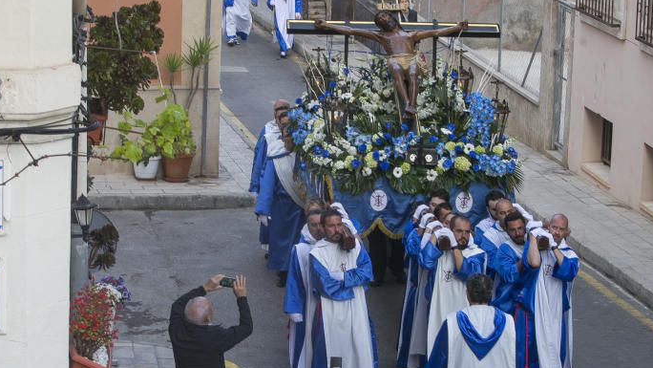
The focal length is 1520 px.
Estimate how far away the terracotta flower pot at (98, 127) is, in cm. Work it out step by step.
Opposite edges: (99, 113), (94, 145)
Physical size ~ 24.3 cm
Size in pixels = sqrt((99 - 94)**2 + (145 - 113)**2) = 32 px
Depth = focal length * physical size / size in pixels = 1520 * 24.3 / 32 = 1154.2 cm
